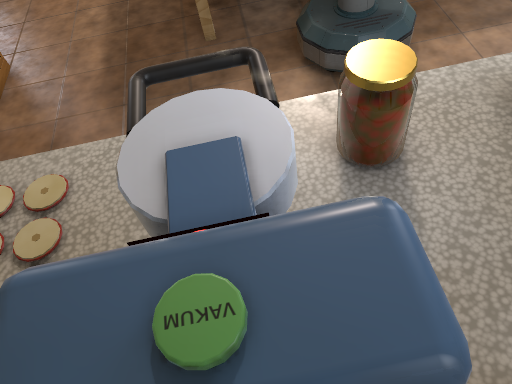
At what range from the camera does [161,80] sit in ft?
0.90

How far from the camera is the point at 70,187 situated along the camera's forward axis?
0.57m

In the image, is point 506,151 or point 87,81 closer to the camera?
point 506,151

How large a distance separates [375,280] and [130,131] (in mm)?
167

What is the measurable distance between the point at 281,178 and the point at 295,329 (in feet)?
0.32

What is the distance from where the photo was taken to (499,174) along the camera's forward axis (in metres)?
0.50

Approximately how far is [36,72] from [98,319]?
8.206 ft

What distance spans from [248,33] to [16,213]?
6.173 feet

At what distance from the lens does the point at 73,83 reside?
2.14m

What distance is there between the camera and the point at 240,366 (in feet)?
0.35

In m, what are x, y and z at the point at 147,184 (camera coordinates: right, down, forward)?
(-0.054, -0.004, 0.208)

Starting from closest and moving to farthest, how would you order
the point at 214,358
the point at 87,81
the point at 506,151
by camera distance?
the point at 214,358 < the point at 506,151 < the point at 87,81

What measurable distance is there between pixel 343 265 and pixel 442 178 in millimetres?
435

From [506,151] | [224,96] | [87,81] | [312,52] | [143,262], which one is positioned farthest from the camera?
[87,81]

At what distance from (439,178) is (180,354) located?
0.47 m

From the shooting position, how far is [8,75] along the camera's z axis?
2258 mm

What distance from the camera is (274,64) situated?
6.628 feet

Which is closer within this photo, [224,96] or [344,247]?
[344,247]

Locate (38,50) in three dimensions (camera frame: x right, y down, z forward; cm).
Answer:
(-123.9, -80.6, 236.9)

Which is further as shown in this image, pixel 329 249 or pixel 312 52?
pixel 312 52

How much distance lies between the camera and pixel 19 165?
612mm

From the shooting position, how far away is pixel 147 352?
0.11 m

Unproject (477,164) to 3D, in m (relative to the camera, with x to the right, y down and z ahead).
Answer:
(0.271, -0.034, 0.509)
